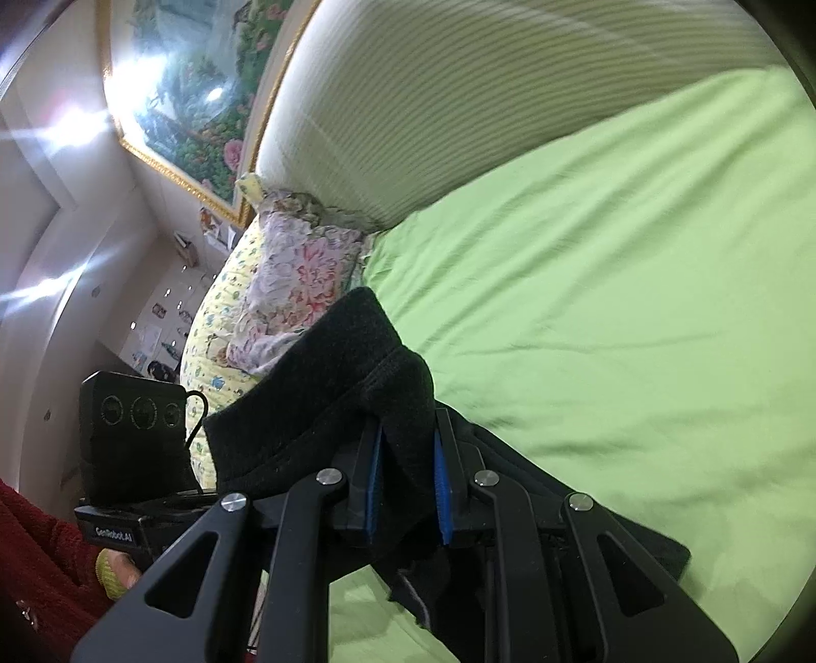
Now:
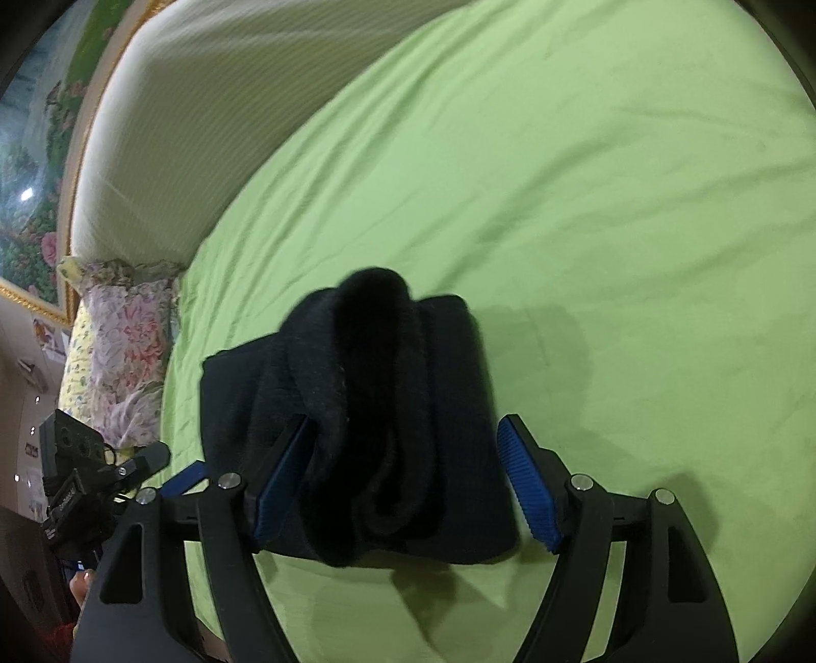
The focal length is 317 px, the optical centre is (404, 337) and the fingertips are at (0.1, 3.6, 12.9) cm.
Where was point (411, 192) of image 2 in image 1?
[700, 333]
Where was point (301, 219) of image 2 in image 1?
[550, 264]
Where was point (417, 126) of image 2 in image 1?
[720, 231]
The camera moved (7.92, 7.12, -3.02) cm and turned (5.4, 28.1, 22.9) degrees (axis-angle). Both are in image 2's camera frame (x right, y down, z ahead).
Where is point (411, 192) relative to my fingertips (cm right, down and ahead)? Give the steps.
Match in image 1: (700, 333)
Lens distortion: too large to triangulate
Estimated depth ≈ 23.1 cm
Right of the camera ≈ 0.6 cm
Down from the camera ≈ -11.5 cm
Offset = (right, down, depth) − fingertips = (0.6, -11.5, 23.1) − (0.1, 3.6, 12.9) = (0.5, -15.1, 10.2) cm
Is that point where the fingertips would close? no
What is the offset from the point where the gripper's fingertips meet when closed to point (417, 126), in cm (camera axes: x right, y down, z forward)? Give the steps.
Match in image 1: (720, 231)
Lens distortion: too large to triangulate
Estimated depth ≈ 24.7 cm
Right of the camera ≈ 1.2 cm
Down from the camera ≈ -19.7 cm
Offset = (right, down, depth) − fingertips = (1.2, -19.7, 24.7) − (0.1, 3.6, 12.9) = (1.1, -23.3, 11.8) cm
Is that point where the fingertips would close? no
